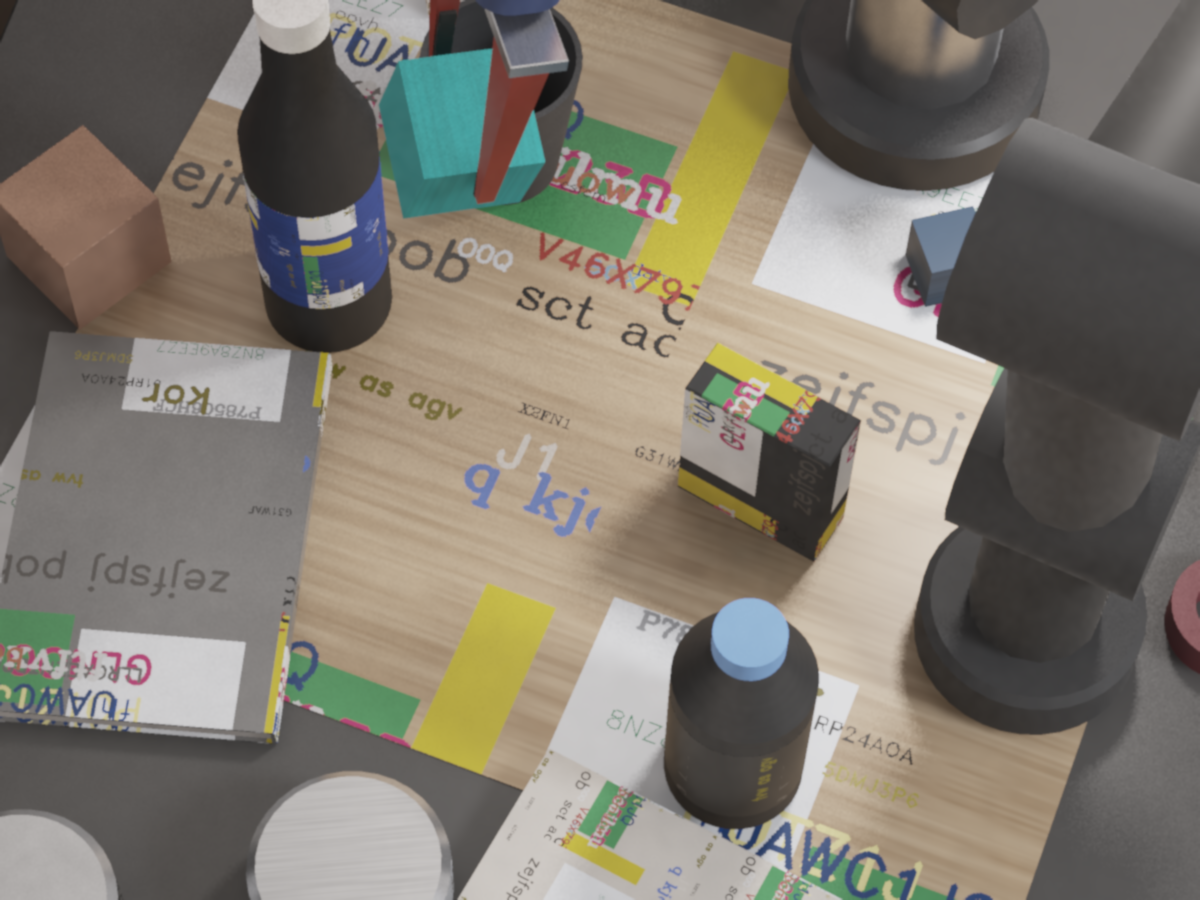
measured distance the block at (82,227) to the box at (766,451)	1.1 ft.
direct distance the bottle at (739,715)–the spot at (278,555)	0.8 ft.
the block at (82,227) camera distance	4.5 ft.
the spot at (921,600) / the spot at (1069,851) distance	0.4 ft.
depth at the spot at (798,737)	4.0 ft.
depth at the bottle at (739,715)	4.0 ft.
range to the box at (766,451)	4.3 ft.
